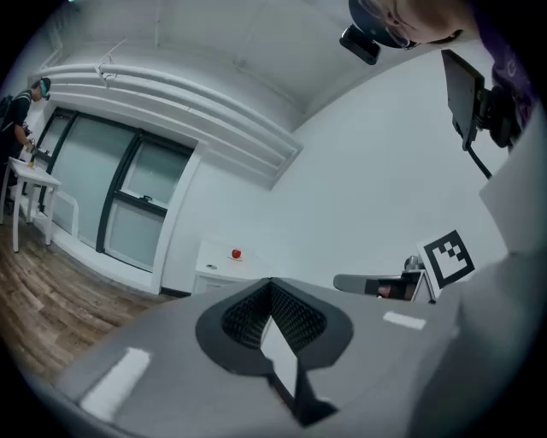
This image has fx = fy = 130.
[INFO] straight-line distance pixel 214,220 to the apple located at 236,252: 55.0 centimeters
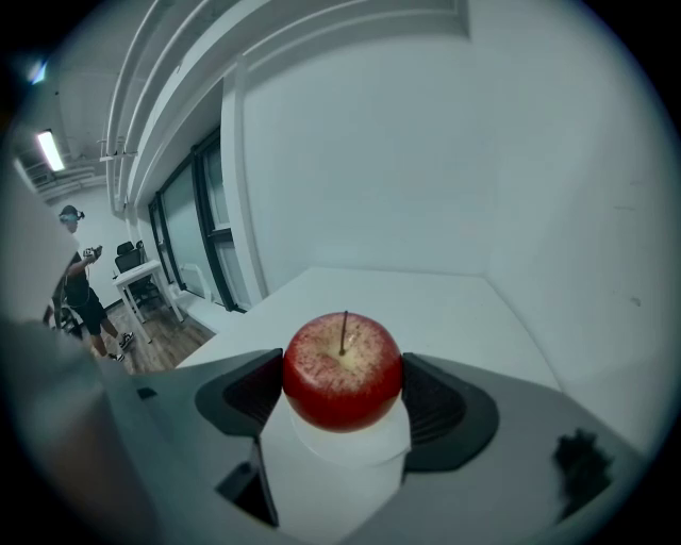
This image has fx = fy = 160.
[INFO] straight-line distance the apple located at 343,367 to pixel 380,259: 49.1 centimeters
